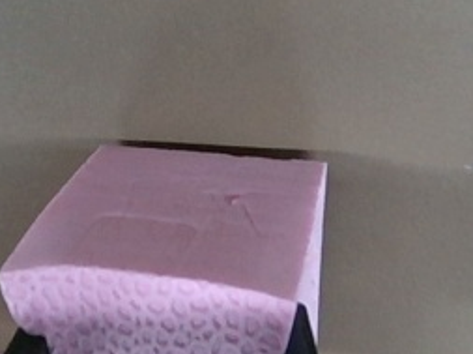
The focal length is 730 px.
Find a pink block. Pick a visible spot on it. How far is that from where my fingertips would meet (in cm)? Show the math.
Where the fingertips would meet: at (166, 340), depth ~ 16.4 cm
Pink block: at (161, 274), depth ~ 13.1 cm
Forward = object depth - fingertip depth = 13.1 - 16.4 = -3.3 cm
Right of the fingertips ~ 0.1 cm
Down from the fingertips ~ -2.4 cm
Total distance = sqrt(forward**2 + right**2 + down**2) = sqrt((-3.3)**2 + 0.1**2 + (-2.4)**2) = 4.1 cm
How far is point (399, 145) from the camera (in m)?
0.185
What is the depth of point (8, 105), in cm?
19.7
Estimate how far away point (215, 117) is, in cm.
18.9
